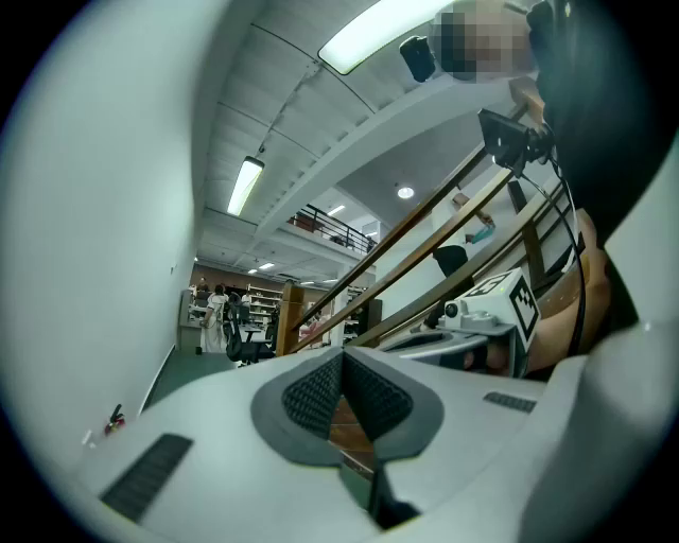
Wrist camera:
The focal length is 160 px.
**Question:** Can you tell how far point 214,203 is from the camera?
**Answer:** The camera is 226.9 centimetres from point 214,203.

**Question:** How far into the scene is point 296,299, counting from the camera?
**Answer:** Looks like 142.3 centimetres.

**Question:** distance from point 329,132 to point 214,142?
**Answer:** Around 123.6 centimetres.

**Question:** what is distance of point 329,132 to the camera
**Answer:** Roughly 117.5 centimetres.

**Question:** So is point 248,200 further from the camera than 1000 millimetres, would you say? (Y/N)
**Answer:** Y.

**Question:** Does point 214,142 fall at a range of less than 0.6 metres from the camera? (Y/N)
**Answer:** N.

